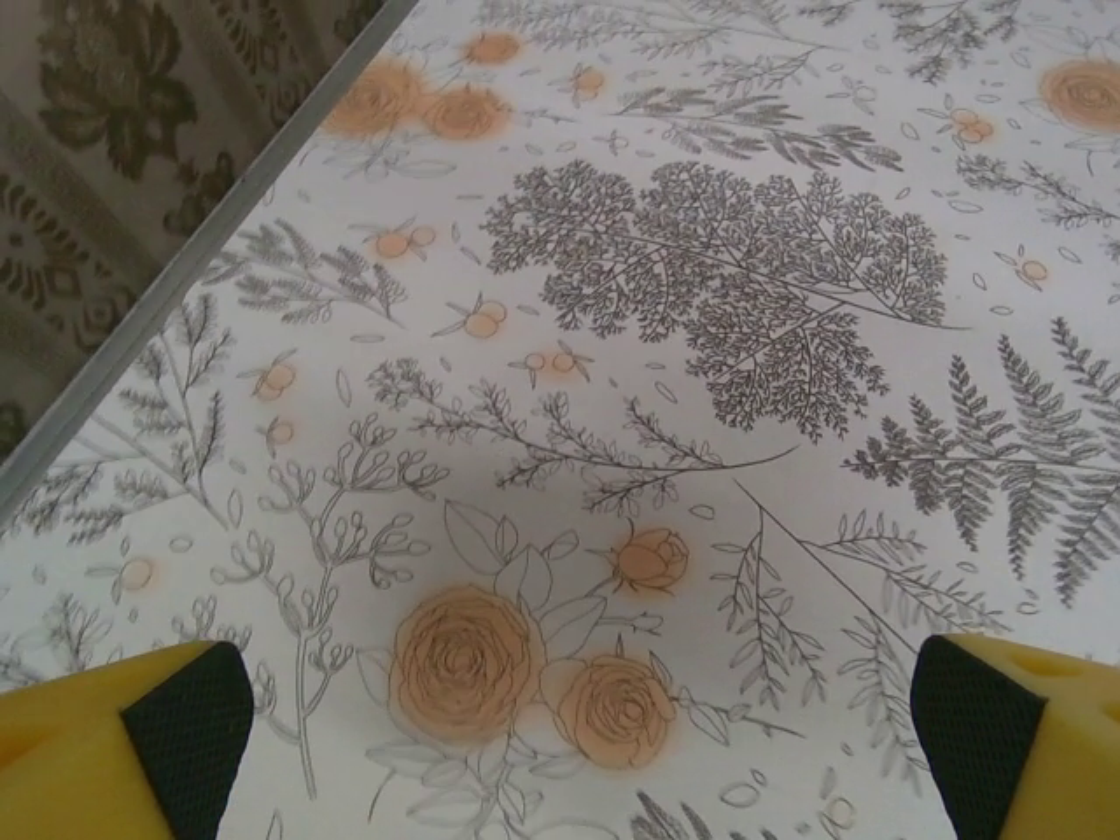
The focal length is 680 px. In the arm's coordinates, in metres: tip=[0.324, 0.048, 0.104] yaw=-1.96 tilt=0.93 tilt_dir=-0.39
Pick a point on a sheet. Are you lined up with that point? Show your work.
Sheet: pixel (651, 371)
Where the gripper would land if it went straight down: (579, 715)
Error right in the picture ≈ 0.024 m
Error up in the picture ≈ 0.099 m
Picture right, in the arm's axes = (cos(yaw), sin(yaw)) = (cos(-1.96), sin(-1.96)) = (-0.379, -0.925)
Picture up, in the arm's axes = (-sin(yaw), cos(yaw)) = (0.925, -0.379)
Move = error right × picture right + error up × picture up = 0.024 × (-0.379, -0.925) + 0.099 × (0.925, -0.379) = (0.082, -0.060) m
New position = tip + move = (0.324, 0.048) + (0.082, -0.060) = (0.406, -0.012) m
Length of the move = √(0.082² + (-0.060)²) = 0.102 m
Lined up (within 0.02 m)? 0.102 ≥ 0.02, so no
